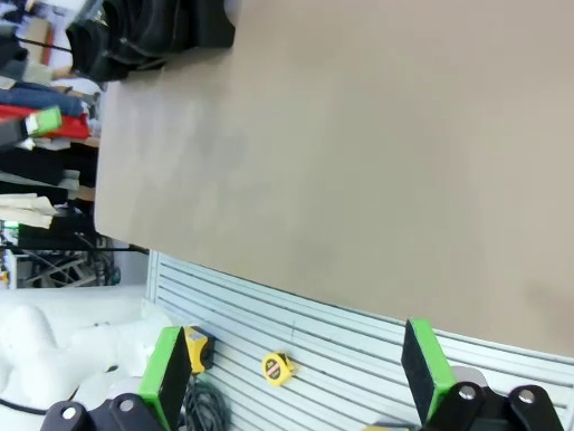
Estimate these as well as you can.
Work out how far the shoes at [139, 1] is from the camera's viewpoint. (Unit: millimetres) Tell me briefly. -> Roughly 593 millimeters.
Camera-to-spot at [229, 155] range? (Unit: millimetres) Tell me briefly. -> About 628 millimeters from the camera.
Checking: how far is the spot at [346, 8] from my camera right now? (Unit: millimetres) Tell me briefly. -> 487 millimeters or so.
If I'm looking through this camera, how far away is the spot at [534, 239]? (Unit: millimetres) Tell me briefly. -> 337 millimeters or so.
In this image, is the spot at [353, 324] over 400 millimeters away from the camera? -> yes
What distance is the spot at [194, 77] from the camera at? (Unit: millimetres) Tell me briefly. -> Close to 705 millimeters.
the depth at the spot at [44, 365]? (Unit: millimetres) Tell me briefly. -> It's 674 millimeters away.
